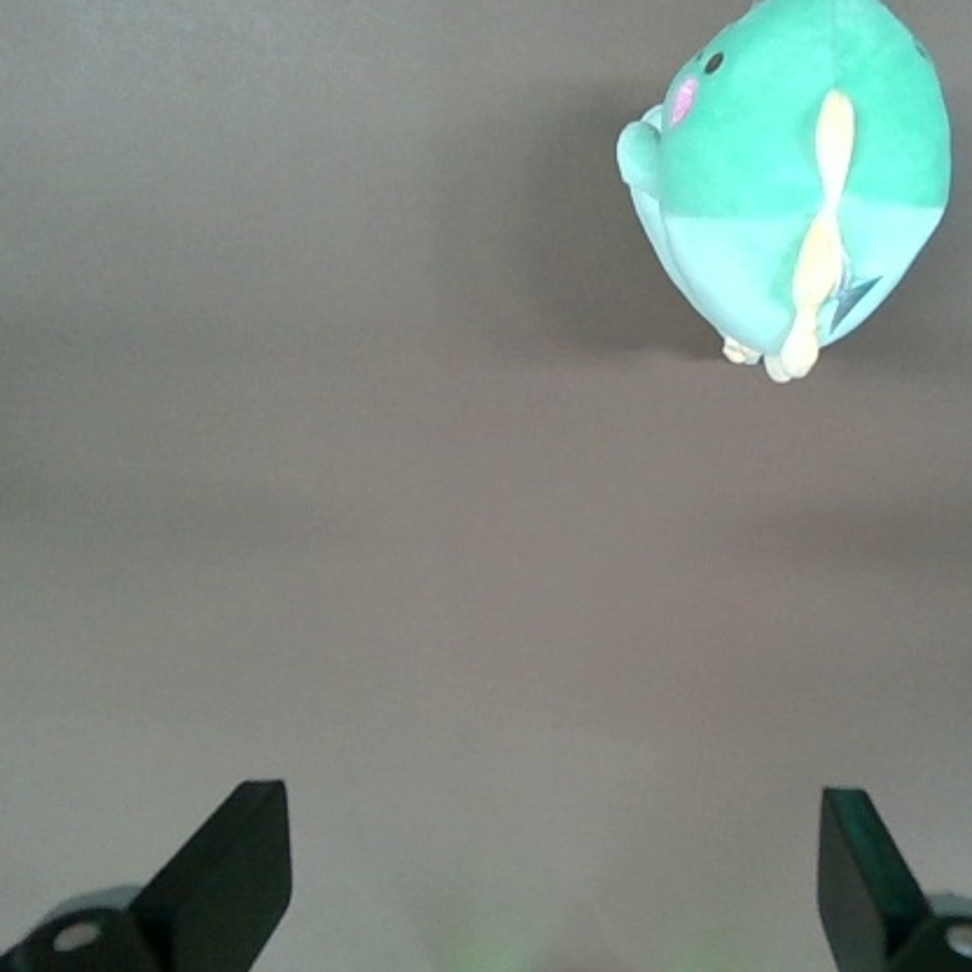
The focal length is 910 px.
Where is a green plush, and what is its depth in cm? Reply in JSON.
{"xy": [790, 164], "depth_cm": 28.8}
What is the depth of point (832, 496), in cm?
51.5
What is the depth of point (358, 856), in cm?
61.1
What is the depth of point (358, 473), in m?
0.517
